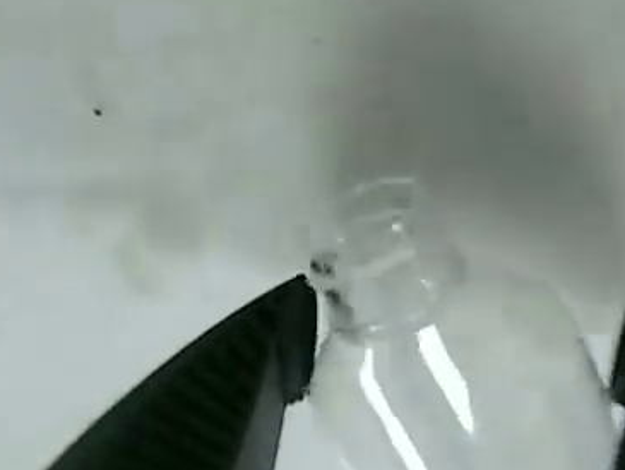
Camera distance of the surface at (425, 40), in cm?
About 12.6 cm
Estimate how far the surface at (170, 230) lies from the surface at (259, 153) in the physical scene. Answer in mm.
About 24 mm
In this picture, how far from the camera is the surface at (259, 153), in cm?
About 14.0 cm
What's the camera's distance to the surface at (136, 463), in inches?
About 3.8 in
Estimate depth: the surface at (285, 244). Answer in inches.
About 5.8 in
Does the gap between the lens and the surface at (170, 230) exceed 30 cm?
No
